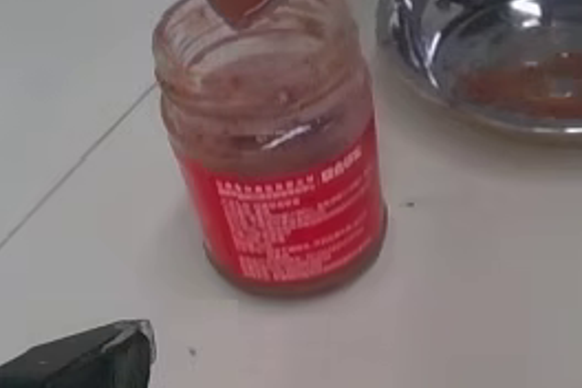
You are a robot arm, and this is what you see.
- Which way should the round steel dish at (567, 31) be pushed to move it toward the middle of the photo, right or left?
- Left.
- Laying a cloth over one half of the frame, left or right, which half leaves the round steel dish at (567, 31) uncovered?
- Left.
